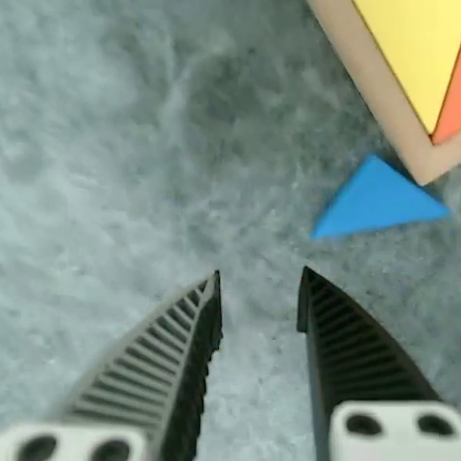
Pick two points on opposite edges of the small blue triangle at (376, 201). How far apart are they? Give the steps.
Physical size ≈ 2.4 cm
Opposite edges: (368, 156), (381, 228)
Apparent size = √((381 - 368)² + (228 - 156)²) = 73 px
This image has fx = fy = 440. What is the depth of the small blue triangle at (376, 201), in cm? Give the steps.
Distance = focal length × physical size / apparent size = 440 × 2.4 / 73 = 14.5 cm
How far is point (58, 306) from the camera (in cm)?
17.9
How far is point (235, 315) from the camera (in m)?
0.17
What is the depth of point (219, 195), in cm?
15.7
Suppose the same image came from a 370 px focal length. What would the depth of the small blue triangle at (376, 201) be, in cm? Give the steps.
Distance = focal length × physical size / apparent size = 370 × 2.4 / 73 = 12.2 cm
